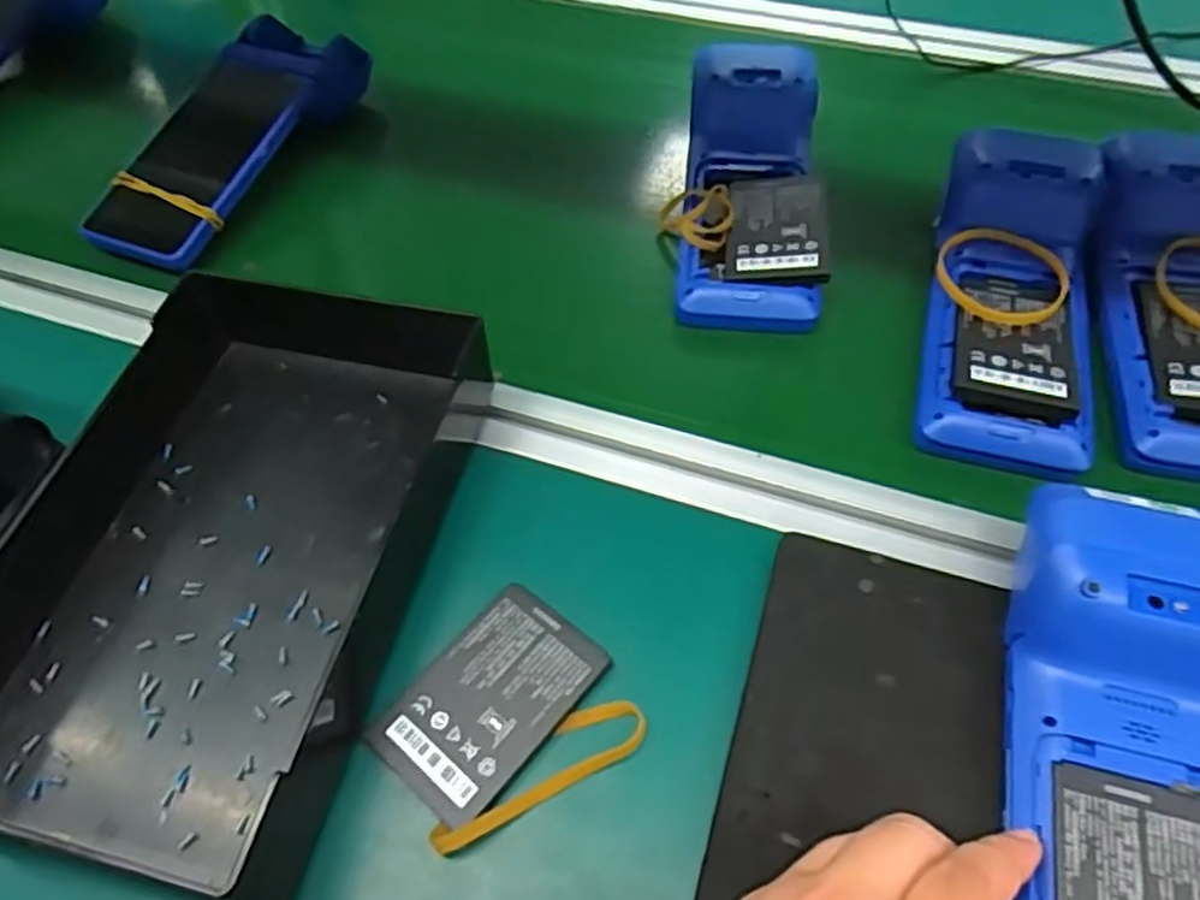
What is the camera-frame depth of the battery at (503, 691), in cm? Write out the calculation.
Edge pixels: (566, 619), (412, 790)
True size parallel to the image plane ≈ 9.5 cm
Apparent size = √((566 − 412)² + (790 − 619)²) = 230 px
Focal length ≈ 810 px
Depth = focal length × true size ÷ apparent size = 810 × 9.5 ÷ 230 = 33.5 cm
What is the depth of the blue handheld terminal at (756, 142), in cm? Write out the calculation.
Edge pixels: (748, 43), (748, 331)
True size parallel to the image plane ≈ 17.9 cm
Apparent size = 331 − 43 = 288 px
Depth = focal length × true size ÷ apparent size = 810 × 17.9 ÷ 288 = 50.3 cm
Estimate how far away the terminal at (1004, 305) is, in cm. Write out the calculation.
Edge pixels: (1033, 132), (1000, 468)
True size parallel to the image plane ≈ 18.2 cm
Apparent size = √((1033 − 1000)² + (468 − 132)²) = 338 px
Depth = focal length × true size ÷ apparent size = 810 × 18.2 ÷ 338 = 43.6 cm
